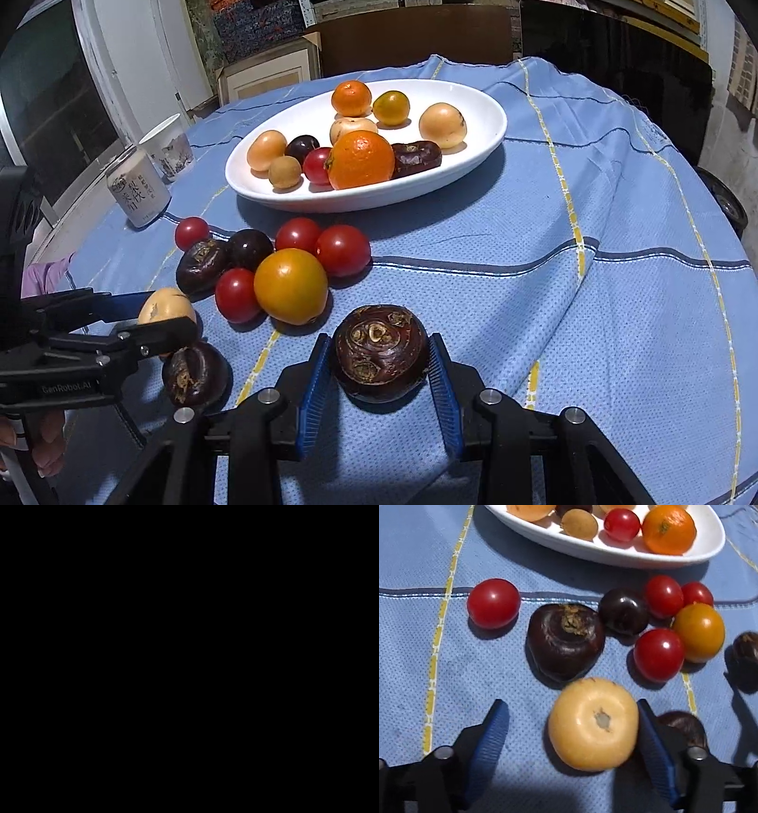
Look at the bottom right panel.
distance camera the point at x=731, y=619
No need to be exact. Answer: 18 centimeters
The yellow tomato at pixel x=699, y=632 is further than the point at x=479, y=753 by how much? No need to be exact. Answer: 5 centimeters
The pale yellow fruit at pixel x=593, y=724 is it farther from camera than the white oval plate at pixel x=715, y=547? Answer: No
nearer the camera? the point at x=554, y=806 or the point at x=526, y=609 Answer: The point at x=554, y=806
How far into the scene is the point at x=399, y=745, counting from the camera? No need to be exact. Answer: 11 centimeters
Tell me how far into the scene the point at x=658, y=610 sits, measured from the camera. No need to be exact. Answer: 15 centimeters
